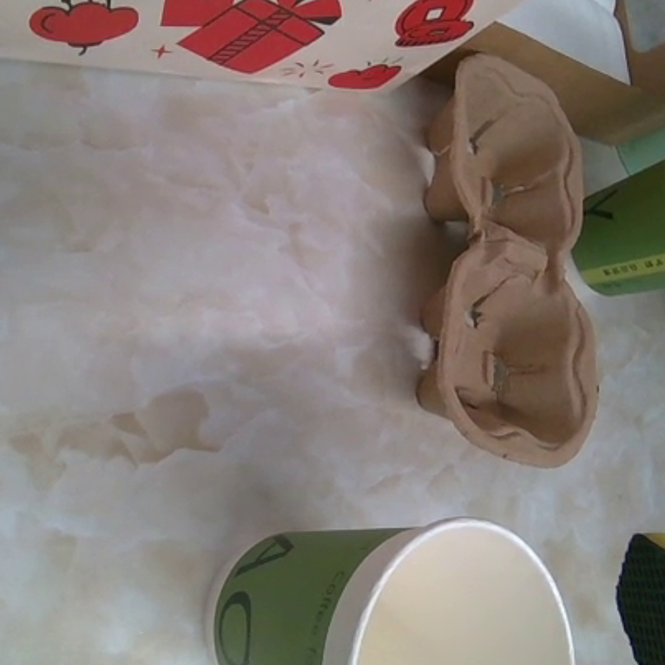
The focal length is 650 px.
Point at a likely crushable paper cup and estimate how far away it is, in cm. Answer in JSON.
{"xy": [438, 619], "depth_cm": 22.1}
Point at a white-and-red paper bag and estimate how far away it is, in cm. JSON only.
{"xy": [347, 5], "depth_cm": 25.8}
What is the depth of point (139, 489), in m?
0.246
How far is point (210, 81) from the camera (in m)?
0.298
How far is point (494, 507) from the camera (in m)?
0.348
